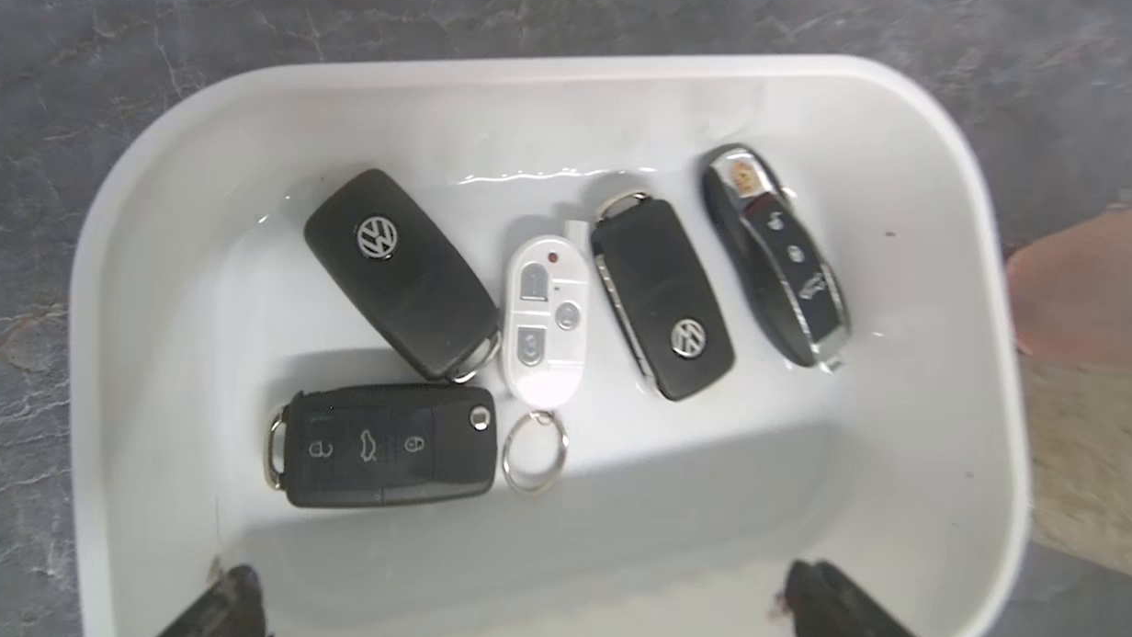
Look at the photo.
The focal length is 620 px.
Toward which side of the frame must the white storage box at <560, 636> be moved to get to the car key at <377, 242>? Say left or right.
left
From what you can see, is the white fob narrow enough to fit between fingers opened to 0.65 inches?
No.
To get the white storage box at <560, 636> onto the white fob, is the required image direction down or up?
up
